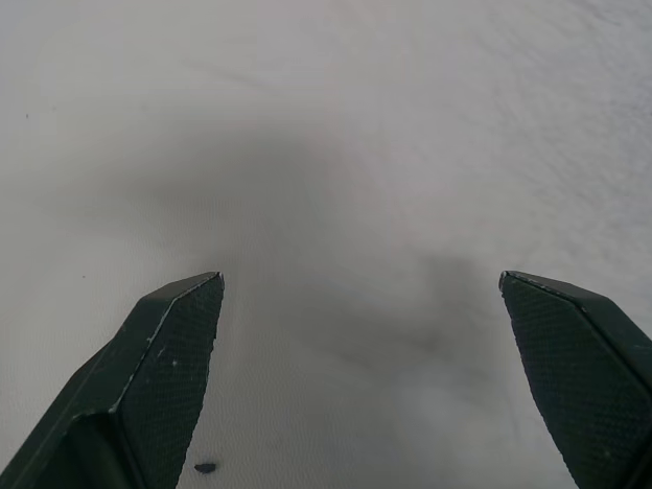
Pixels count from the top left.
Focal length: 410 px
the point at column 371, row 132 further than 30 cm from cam no
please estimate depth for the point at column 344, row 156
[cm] about 13.7 cm
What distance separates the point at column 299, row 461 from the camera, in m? about 0.098 m
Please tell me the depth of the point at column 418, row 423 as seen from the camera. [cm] about 10.2 cm
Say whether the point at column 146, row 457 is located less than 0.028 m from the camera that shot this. no
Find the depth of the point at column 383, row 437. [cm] about 10.1 cm
